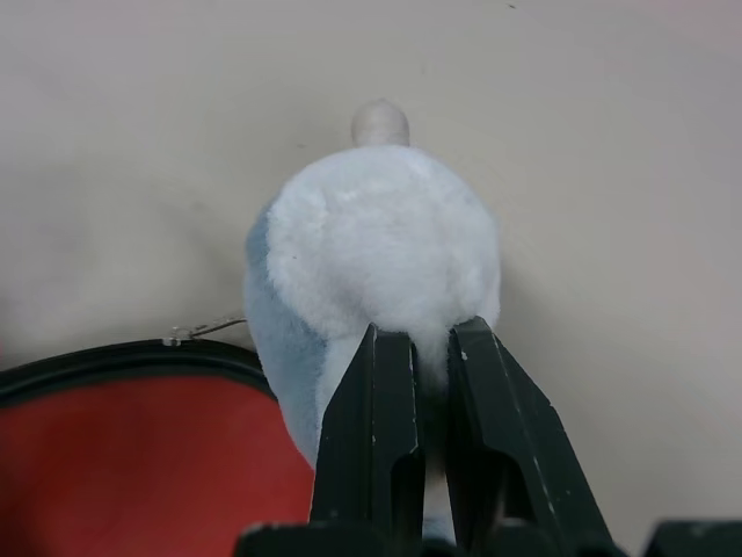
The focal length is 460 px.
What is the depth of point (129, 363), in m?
0.15
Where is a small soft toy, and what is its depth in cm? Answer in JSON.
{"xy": [377, 237], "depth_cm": 8.9}
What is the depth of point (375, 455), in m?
0.06
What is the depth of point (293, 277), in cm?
9.7
